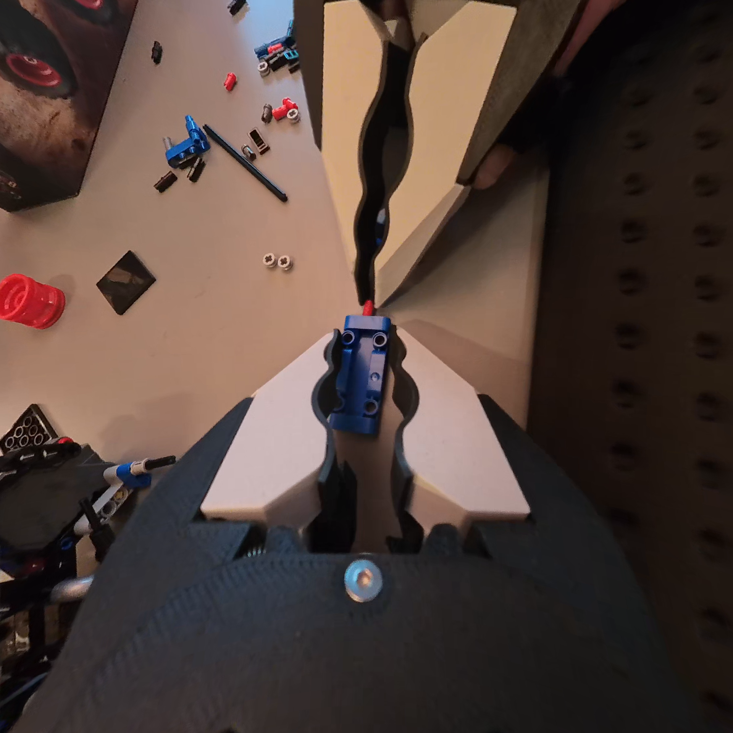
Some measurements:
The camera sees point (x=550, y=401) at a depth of 4.7 inches.
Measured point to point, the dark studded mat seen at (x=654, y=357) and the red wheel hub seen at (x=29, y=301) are 12.7 inches apart.
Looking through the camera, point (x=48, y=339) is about 8.0 inches away.
